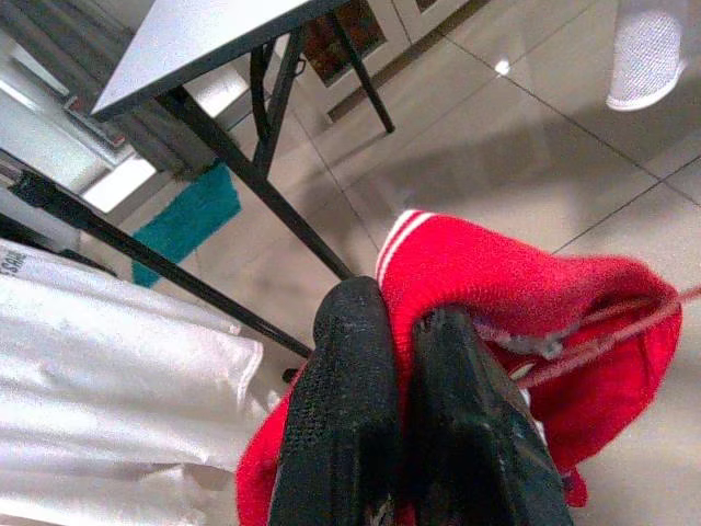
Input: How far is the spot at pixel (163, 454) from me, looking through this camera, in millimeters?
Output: Roughly 470 mm
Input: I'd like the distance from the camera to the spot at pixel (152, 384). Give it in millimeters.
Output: Roughly 544 mm
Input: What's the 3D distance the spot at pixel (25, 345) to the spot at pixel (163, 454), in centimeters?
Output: Roughly 18.0 cm
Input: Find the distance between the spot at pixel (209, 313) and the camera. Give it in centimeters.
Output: Roughly 69.2 cm
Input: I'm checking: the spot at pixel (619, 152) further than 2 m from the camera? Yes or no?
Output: No
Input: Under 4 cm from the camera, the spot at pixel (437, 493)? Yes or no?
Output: No
